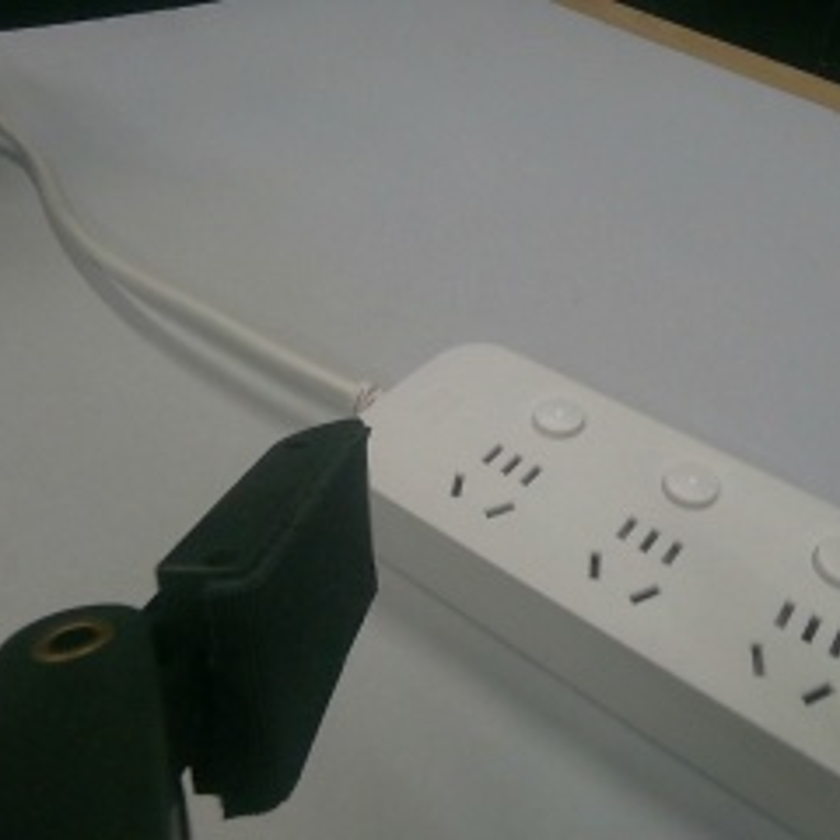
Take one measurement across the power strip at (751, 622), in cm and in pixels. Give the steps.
True size ≈ 7.2 cm
Endpoints: (671, 746), (827, 506)
Apparent size = √((827 − 671)² + (746 − 506)²) = 286 px
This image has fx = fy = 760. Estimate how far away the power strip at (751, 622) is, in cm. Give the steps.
Depth = focal length × true size / apparent size = 760 × 7.2 / 286 = 19.1 cm
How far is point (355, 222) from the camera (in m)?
0.35
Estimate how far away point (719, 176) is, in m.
0.40
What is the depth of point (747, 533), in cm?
18.9
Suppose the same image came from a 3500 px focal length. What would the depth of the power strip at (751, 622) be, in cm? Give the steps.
Depth = focal length × true size / apparent size = 3500 × 7.2 / 286 = 88.1 cm
